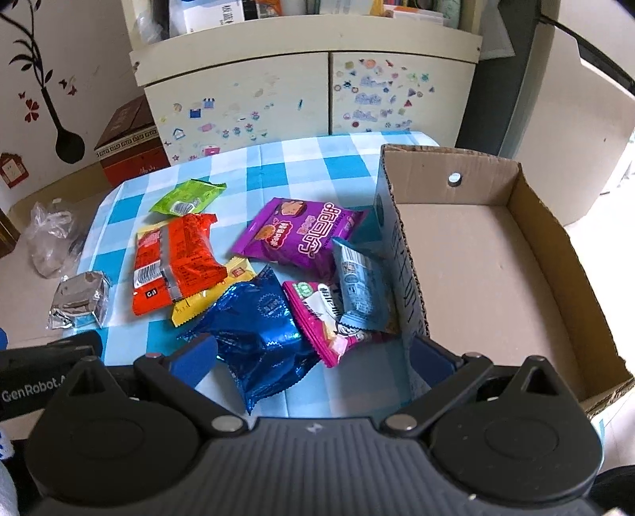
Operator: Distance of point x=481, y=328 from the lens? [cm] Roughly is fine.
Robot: Point x=481, y=328 sits about 24 cm away.
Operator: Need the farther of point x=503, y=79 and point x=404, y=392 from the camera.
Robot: Point x=503, y=79 is deeper.
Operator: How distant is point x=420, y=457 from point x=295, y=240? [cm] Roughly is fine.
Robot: Around 24 cm.
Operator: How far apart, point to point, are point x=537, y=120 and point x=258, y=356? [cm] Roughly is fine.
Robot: 56 cm
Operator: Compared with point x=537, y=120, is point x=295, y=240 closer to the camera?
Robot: Yes.
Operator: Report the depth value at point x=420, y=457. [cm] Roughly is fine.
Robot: 4 cm from the camera.
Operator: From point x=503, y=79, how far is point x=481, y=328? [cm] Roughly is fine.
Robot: The distance is about 48 cm.
